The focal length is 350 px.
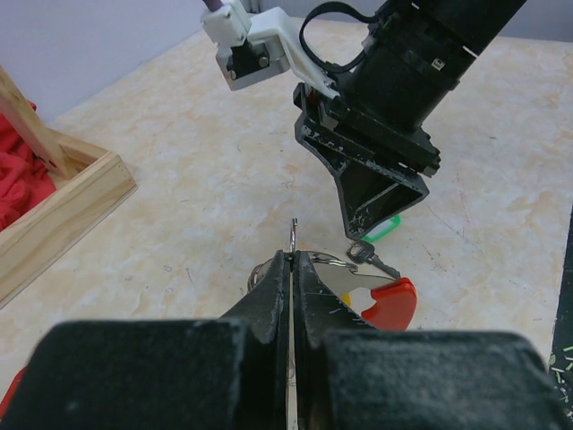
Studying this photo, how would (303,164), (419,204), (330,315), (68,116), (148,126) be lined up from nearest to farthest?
1. (330,315)
2. (419,204)
3. (303,164)
4. (148,126)
5. (68,116)

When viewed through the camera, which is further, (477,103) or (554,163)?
(477,103)

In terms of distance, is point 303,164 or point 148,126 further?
point 148,126

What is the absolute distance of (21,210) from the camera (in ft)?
1.201

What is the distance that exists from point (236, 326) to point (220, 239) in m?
0.324

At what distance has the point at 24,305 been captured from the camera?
0.325m

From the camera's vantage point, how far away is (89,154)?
391 millimetres

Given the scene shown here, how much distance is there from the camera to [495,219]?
1.074ft

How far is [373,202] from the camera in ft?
0.855

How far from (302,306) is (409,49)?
168mm

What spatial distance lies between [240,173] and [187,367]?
0.395 meters

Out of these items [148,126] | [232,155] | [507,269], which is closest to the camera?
[507,269]

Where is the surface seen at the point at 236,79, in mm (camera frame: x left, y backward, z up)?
(32, -203, 79)

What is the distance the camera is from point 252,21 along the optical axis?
0.197 metres

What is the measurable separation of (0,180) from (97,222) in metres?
0.103

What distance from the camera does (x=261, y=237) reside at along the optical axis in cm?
34.7

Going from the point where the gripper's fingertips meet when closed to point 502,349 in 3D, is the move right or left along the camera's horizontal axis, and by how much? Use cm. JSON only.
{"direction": "right", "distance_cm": 1.9}

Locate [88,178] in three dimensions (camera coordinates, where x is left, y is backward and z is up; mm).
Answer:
(211, -360, 38)

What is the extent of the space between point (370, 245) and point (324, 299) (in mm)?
238

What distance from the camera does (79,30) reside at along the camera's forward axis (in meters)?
0.558

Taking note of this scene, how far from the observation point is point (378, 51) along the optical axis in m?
0.205

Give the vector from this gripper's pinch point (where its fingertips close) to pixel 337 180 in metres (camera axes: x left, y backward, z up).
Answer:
(-0.031, -0.089, 0.043)

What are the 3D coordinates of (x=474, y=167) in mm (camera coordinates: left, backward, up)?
(-199, -376, 51)

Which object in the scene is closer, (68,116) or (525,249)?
(525,249)

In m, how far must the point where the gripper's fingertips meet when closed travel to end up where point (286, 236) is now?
0.195

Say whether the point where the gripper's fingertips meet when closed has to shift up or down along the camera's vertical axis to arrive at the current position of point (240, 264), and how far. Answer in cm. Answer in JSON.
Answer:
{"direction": "down", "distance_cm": 2.7}

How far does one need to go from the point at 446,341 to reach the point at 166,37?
0.804 m
